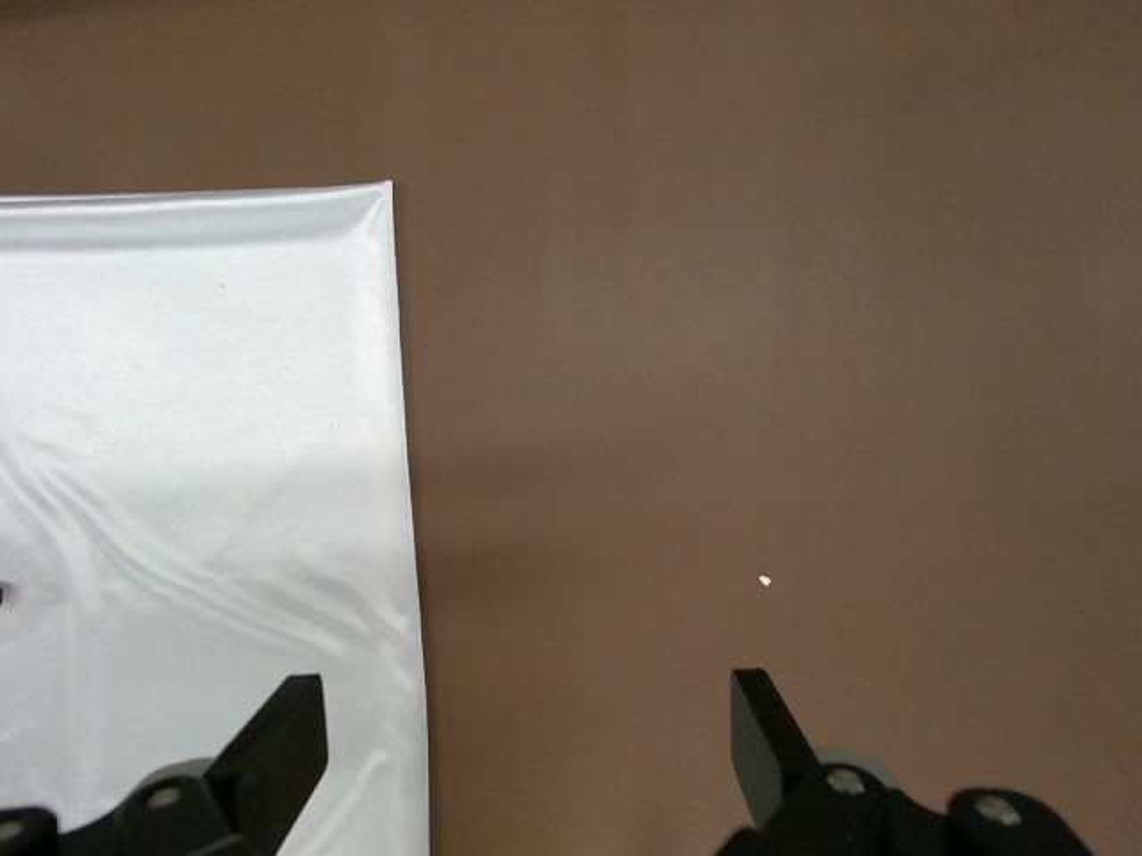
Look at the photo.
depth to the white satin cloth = 0.59 m
